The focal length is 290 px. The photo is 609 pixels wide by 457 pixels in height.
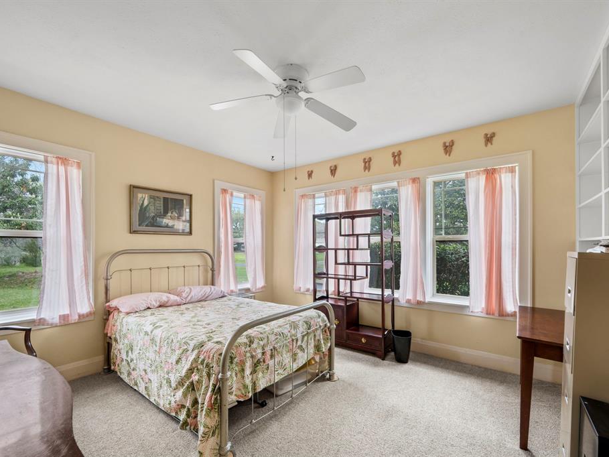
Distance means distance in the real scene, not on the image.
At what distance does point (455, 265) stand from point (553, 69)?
2.20 metres

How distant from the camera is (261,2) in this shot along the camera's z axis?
64.9 inches

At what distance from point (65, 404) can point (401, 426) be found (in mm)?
2217

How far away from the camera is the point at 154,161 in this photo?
12.0ft

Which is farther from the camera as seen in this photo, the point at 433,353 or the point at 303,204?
the point at 303,204

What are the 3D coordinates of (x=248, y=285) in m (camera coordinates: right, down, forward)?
(-0.93, 0.95, 4.79)

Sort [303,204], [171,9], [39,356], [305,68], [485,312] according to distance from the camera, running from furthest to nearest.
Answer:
1. [303,204]
2. [485,312]
3. [39,356]
4. [305,68]
5. [171,9]

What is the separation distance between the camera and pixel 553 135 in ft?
9.83

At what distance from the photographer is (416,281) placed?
3.74 metres

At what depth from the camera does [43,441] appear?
81 cm

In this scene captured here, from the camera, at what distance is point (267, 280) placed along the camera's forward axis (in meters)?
5.26

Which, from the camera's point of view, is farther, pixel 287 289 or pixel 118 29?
pixel 287 289

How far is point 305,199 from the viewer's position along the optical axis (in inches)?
192

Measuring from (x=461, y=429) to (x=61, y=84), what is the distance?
430 centimetres

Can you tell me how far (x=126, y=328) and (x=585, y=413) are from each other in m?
3.23

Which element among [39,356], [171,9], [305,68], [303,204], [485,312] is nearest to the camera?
[171,9]

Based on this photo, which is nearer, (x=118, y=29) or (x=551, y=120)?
(x=118, y=29)

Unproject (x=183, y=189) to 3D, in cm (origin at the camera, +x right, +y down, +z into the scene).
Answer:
(-167, -53, 396)

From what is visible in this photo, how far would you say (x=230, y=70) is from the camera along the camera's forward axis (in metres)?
2.25

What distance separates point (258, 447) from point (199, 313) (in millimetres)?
1391

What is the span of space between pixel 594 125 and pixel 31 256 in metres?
5.14

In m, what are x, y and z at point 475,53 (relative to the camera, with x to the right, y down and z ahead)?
(1.22, -1.26, 2.10)

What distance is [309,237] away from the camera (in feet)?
15.8
